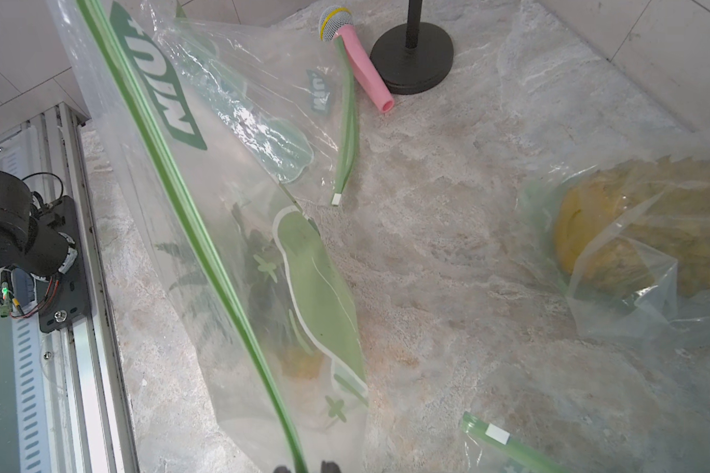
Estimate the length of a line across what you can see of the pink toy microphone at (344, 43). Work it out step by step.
True size ≈ 15.3 cm
Edge pixels: (327, 8), (375, 105)
Size in pixels = √((375 − 327)² + (105 − 8)²) = 108 px
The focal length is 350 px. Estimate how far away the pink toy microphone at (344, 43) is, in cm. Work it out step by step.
Distance from the camera = focal length × true size / size in pixels = 350 × 15.3 / 108 = 49.6 cm
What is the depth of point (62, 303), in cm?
47.9
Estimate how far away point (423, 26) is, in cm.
50.6
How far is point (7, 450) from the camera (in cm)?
43.4
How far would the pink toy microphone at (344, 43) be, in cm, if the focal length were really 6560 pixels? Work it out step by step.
Distance from the camera = focal length × true size / size in pixels = 6560 × 15.3 / 108 = 929.3 cm
